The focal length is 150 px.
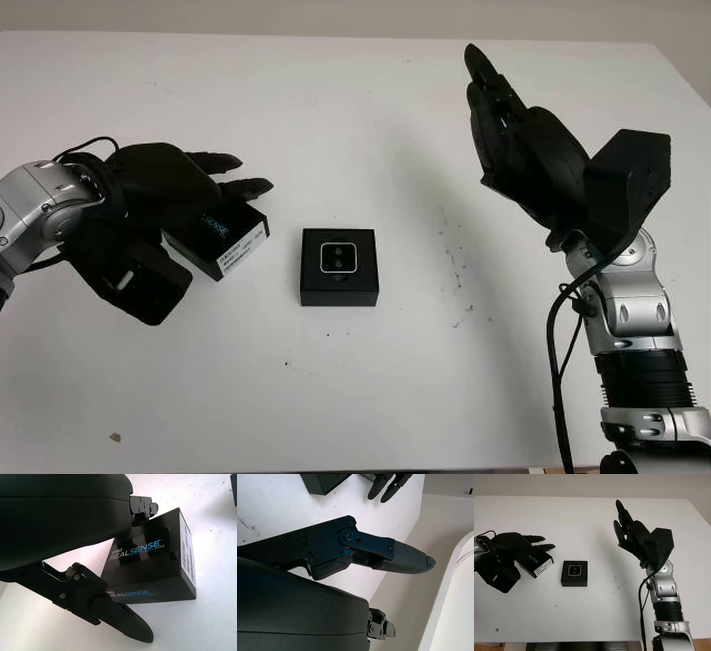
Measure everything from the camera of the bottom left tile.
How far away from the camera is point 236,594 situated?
0.113 m
